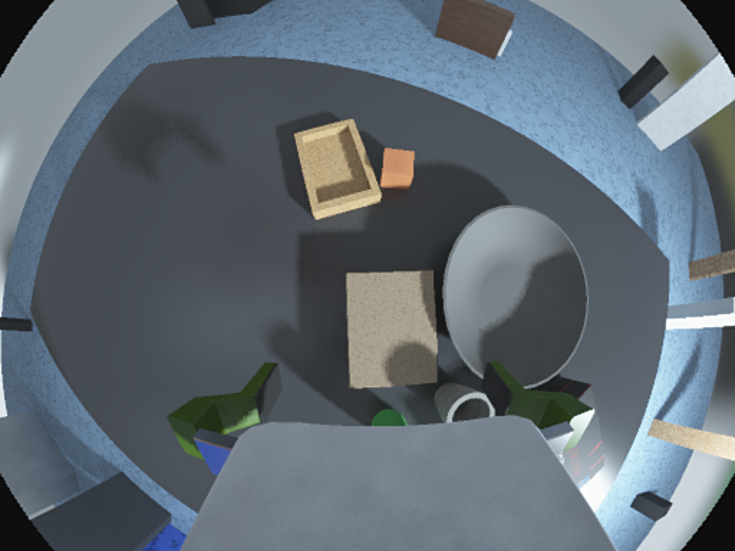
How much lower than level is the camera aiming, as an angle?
81°.
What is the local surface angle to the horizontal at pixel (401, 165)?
1°.
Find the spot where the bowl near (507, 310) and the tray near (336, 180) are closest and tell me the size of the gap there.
9.1cm.
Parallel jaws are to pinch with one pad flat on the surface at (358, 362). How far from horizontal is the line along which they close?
90°.
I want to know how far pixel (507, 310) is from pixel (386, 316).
14.4cm.
